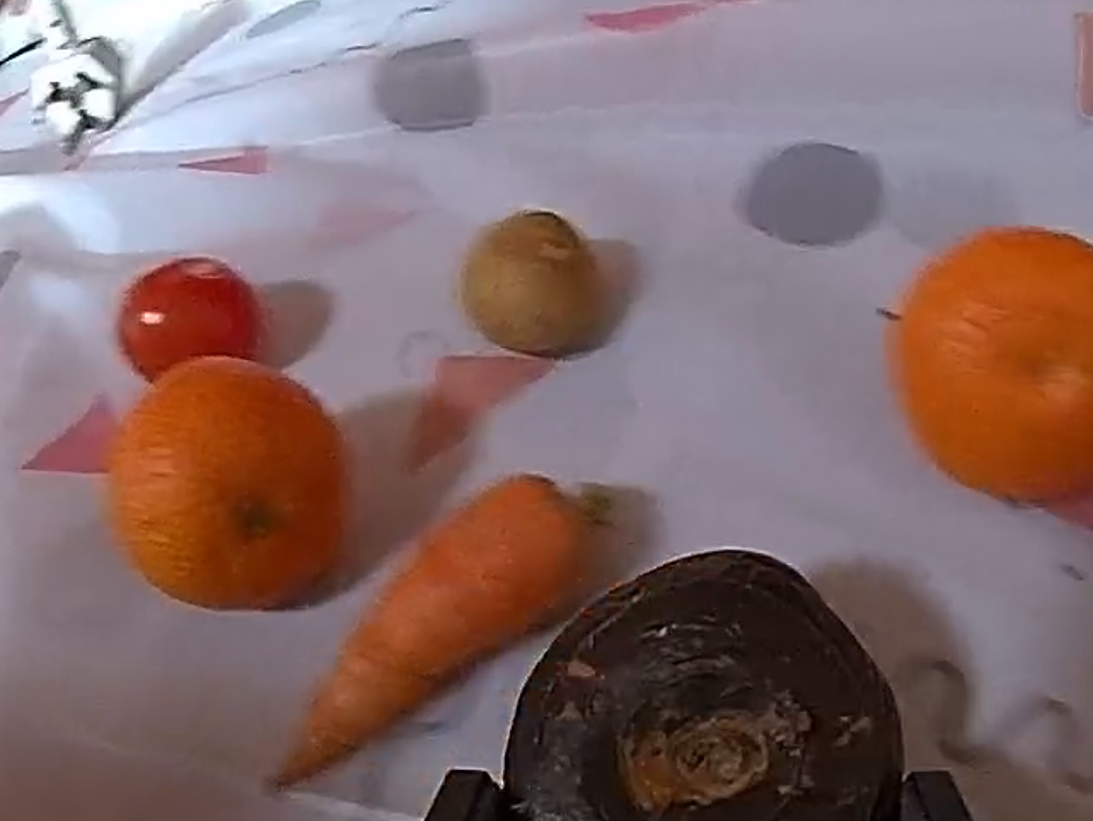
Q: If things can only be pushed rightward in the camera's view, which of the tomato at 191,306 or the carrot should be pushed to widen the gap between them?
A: the carrot
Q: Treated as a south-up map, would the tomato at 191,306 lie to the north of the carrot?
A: no
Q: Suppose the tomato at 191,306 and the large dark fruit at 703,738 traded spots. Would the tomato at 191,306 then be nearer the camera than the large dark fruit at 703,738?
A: yes
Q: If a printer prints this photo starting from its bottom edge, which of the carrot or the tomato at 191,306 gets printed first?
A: the carrot
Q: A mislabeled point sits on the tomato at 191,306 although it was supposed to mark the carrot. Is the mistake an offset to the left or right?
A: left
